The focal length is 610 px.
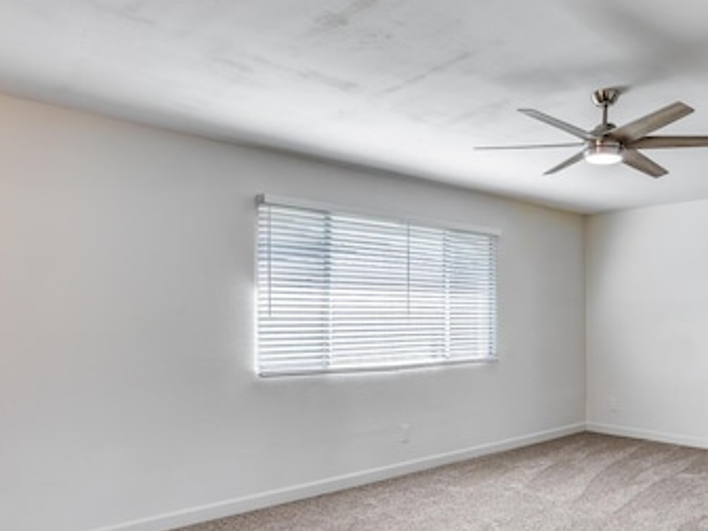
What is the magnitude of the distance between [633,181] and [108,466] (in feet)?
13.7

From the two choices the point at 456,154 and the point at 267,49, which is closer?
the point at 267,49

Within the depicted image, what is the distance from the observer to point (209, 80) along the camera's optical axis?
3.13m

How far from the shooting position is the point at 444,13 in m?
2.35

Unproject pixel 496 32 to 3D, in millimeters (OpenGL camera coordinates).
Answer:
(578, 911, -2454)

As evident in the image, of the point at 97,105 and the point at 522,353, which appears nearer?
the point at 97,105

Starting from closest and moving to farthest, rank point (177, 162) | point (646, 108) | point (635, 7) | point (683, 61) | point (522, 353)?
point (635, 7) → point (683, 61) → point (646, 108) → point (177, 162) → point (522, 353)

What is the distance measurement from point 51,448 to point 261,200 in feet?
6.16

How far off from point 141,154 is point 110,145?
167 millimetres

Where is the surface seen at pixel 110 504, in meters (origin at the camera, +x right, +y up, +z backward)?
(-1.34, -1.35, -3.52)

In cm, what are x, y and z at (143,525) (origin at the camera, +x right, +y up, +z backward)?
(-119, -151, -359)

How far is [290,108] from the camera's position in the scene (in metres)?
3.44

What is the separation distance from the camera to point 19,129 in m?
3.49

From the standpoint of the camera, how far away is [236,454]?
3948 mm

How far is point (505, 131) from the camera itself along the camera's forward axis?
3.62 metres

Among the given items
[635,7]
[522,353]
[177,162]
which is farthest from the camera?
[522,353]

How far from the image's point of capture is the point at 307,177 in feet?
14.5

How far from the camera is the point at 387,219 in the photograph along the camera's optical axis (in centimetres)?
477

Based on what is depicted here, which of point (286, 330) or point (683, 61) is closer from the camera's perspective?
point (683, 61)

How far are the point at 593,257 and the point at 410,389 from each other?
2769mm

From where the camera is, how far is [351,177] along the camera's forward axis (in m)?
4.64

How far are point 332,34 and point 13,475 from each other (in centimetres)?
268

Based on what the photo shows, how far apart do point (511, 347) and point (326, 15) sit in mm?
3905
